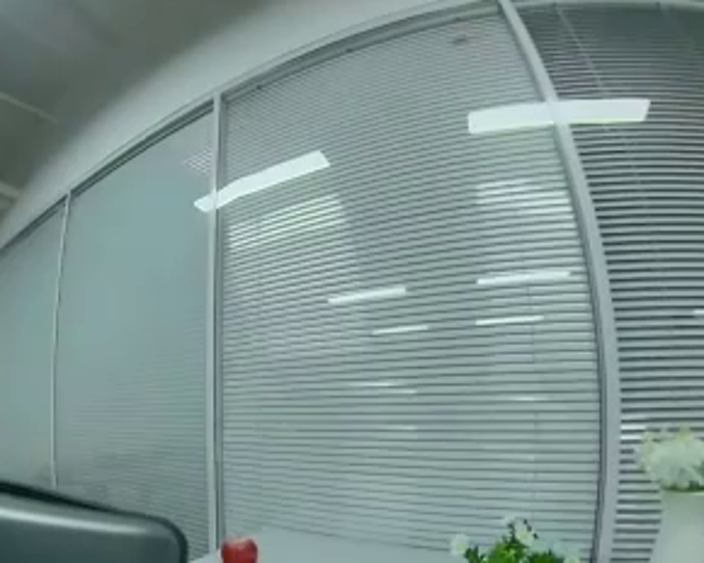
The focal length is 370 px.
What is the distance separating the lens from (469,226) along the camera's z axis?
104.0 centimetres

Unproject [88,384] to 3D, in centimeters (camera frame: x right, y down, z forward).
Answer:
(-120.7, 41.0, 136.7)

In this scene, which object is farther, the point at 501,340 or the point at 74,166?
the point at 74,166

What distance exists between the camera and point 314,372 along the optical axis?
3.415 ft

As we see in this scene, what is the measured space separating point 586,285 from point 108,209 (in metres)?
1.985

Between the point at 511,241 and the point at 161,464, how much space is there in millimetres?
1349

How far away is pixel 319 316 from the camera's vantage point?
109.2 centimetres

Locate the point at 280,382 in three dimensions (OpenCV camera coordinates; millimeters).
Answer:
(-211, 298, 1065)

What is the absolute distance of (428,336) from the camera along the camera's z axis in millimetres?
977

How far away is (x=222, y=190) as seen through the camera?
1393mm

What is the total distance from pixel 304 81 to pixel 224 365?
1112 millimetres

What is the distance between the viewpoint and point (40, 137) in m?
2.399

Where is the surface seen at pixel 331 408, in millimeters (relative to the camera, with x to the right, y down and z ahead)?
(-50, 351, 989)

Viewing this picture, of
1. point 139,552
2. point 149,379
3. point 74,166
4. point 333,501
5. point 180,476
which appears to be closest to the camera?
point 139,552

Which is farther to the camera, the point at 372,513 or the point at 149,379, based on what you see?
the point at 149,379

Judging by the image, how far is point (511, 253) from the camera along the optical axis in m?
0.983

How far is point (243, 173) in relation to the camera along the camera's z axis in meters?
1.383

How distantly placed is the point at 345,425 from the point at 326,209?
66.6 cm

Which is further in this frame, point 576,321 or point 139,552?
point 576,321

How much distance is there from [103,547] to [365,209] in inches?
44.73

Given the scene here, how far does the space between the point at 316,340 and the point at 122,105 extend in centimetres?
193.7

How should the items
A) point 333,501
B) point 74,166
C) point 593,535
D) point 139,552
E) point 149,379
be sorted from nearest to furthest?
point 139,552 → point 593,535 → point 333,501 → point 149,379 → point 74,166

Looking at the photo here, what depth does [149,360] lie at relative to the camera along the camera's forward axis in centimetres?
126.8
